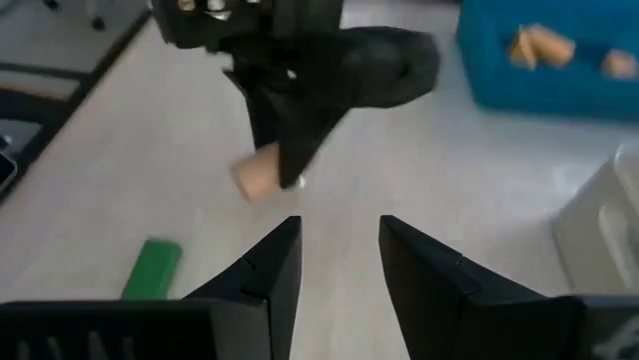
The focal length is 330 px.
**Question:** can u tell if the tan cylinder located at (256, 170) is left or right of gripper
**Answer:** left

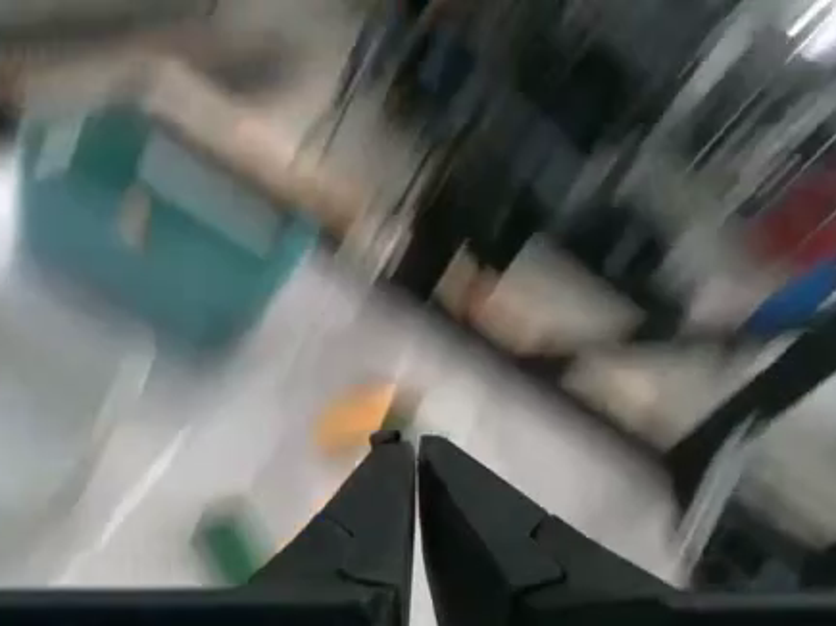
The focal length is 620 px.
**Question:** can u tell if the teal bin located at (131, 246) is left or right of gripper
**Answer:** left

